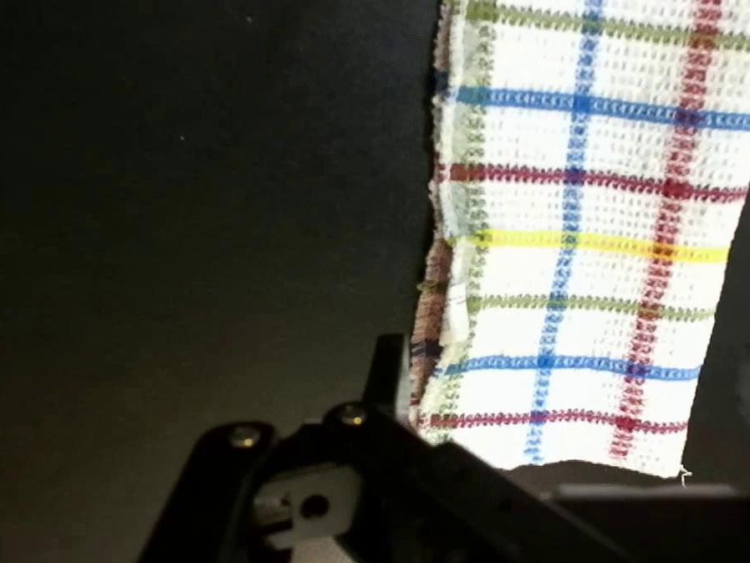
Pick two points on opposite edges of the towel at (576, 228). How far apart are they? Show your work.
Actual size ~ 13.0 cm
Endpoints: (436, 218), (731, 240)
Size in pixels = sqrt((731 - 436)**2 + (240 - 218)**2) = 296 px
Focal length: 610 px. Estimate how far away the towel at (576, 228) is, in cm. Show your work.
Distance = focal length * actual size / size in pixels = 610 * 13.0 / 296 = 26.8 cm
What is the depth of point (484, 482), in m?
0.09
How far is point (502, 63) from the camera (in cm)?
23.5
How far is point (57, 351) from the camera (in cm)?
24.2
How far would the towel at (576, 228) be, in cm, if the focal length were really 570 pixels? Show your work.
Distance = focal length * actual size / size in pixels = 570 * 13.0 / 296 = 25.0 cm
